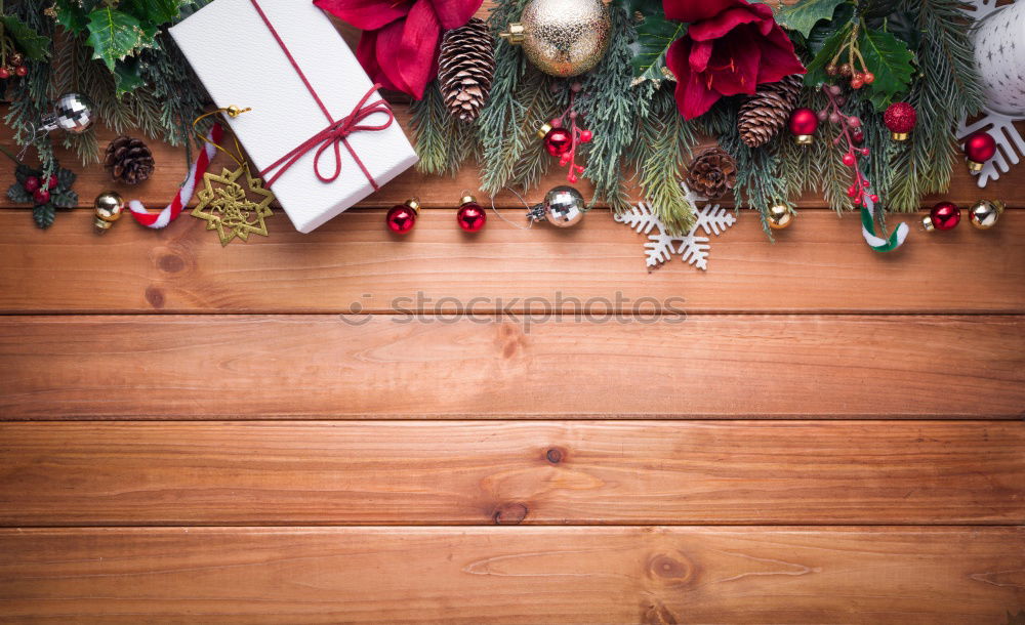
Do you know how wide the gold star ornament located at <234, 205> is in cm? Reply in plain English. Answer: I'd estimate 5.7 centimetres.
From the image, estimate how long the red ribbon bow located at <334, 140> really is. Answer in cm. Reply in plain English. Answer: Approximately 9.7 centimetres.
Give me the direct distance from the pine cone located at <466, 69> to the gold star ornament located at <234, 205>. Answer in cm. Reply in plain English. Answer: 19.2 centimetres
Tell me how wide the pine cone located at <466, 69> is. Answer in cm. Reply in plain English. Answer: It's about 3.7 centimetres across.
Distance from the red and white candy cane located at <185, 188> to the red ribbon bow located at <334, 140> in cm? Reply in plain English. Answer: Best guess: 12.0 centimetres.
